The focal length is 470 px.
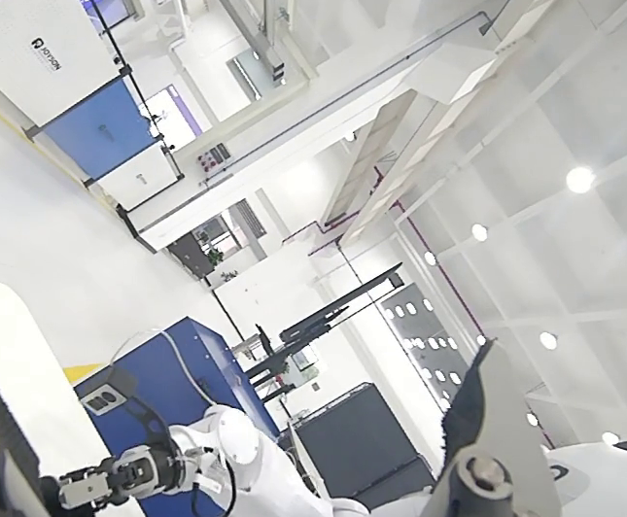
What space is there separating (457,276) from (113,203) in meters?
4.917

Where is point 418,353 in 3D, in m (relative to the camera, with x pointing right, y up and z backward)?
(1.501, -1.363, -6.856)

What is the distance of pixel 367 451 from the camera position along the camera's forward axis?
363.4 cm

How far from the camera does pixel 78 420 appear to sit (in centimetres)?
67.7

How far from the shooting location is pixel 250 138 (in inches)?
209.11

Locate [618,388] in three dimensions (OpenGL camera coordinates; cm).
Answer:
(338.1, -143.9, -545.0)

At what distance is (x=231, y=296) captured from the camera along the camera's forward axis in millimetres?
6883

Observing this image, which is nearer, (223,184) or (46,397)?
(46,397)

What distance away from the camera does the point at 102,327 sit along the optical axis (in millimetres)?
2890

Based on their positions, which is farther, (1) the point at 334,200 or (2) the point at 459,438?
(1) the point at 334,200

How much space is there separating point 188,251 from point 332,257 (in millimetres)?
2252

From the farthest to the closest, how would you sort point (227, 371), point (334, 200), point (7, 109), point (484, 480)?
point (334, 200) > point (7, 109) > point (227, 371) > point (484, 480)

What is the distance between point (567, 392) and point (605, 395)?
540 mm

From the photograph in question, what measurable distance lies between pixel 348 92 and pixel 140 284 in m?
2.978

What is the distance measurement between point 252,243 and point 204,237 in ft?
2.366

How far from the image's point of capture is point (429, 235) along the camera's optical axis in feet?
24.786

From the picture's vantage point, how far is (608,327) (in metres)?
5.329

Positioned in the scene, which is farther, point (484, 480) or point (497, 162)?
point (497, 162)

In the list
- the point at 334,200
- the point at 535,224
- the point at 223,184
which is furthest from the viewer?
the point at 334,200

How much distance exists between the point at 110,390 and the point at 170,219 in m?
5.054

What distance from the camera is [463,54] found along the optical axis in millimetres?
5238

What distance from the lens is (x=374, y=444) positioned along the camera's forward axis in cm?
365.1

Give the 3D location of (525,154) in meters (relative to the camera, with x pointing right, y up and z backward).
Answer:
(2.271, 1.111, -5.567)
